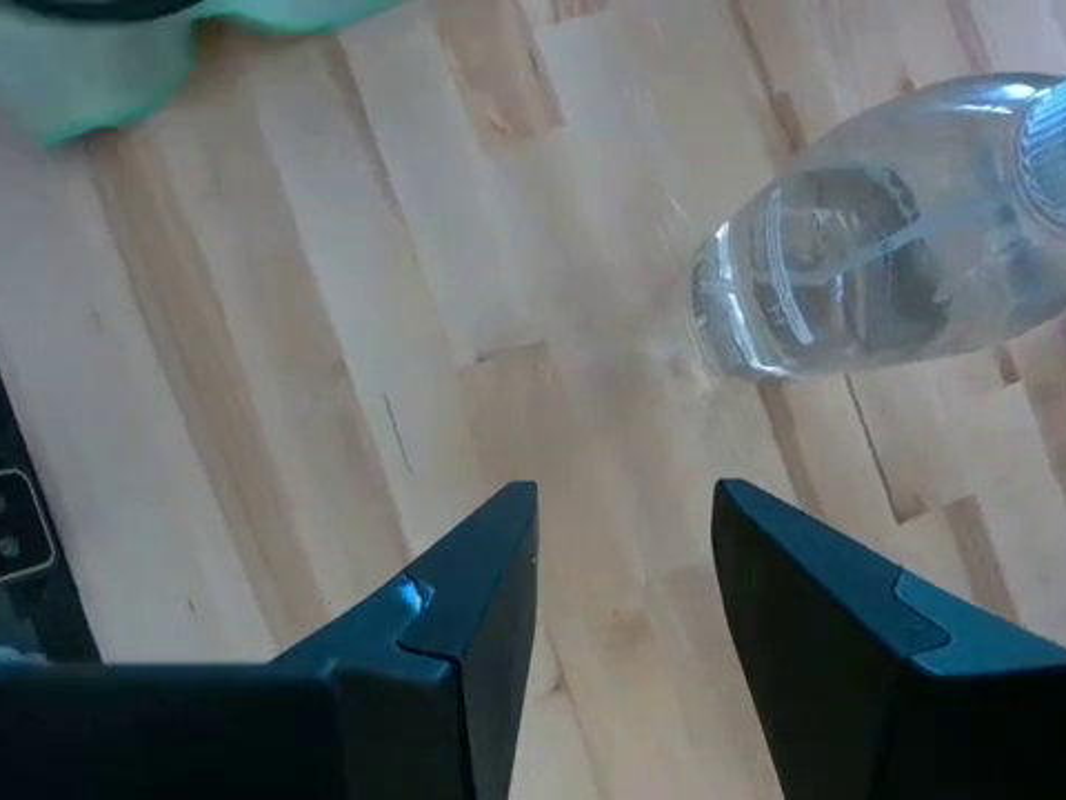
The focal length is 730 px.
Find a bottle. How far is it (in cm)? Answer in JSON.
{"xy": [913, 245], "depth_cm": 18.0}
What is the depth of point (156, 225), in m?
0.324
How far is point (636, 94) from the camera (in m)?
0.347
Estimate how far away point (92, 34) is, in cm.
30.9
